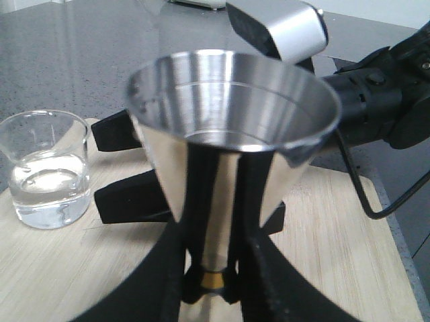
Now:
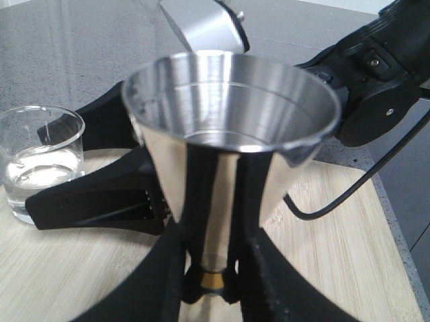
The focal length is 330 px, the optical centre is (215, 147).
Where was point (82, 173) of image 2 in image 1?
[87, 177]
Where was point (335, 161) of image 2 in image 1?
[338, 167]
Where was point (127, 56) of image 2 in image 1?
[132, 61]
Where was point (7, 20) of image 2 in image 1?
[13, 24]
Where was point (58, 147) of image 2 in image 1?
[64, 152]
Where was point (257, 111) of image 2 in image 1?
moved
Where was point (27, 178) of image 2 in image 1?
[33, 182]
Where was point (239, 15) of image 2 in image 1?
moved
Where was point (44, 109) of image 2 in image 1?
[50, 113]
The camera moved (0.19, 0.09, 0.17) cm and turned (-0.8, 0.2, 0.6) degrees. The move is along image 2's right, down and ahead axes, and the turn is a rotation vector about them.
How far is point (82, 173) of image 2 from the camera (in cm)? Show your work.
Match in image 1: (87, 177)
Lens distortion: small
With the camera's turn undone = (87, 177) rotated by (0.8, -0.2, -0.6) degrees = (86, 174)
Parallax in x = 86 - 82 = 4 px, too small to triangulate
Depth ≈ 21.7 cm
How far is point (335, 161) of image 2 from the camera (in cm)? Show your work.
Match in image 1: (338, 167)
Lens distortion: small
With the camera's turn undone = (338, 167) rotated by (0.8, -0.2, -0.6) degrees = (337, 161)
Parallax in x = 337 - 335 = 2 px, too small to triangulate
Depth ≈ 34.9 cm
